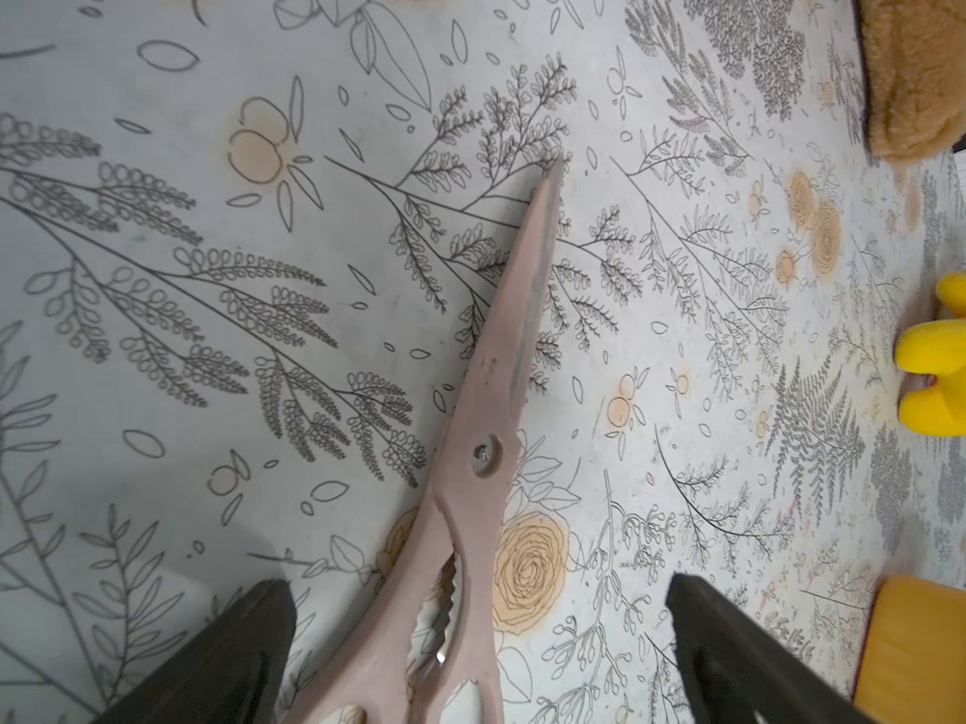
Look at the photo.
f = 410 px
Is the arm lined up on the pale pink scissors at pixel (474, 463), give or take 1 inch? yes
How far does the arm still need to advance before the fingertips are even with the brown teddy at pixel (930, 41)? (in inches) 8.7
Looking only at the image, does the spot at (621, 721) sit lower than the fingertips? yes
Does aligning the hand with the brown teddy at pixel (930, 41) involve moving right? yes
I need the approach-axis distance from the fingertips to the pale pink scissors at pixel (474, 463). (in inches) 1.1
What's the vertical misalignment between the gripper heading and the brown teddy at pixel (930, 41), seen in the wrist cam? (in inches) up by 5.4
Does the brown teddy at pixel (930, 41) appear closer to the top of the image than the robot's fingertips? yes
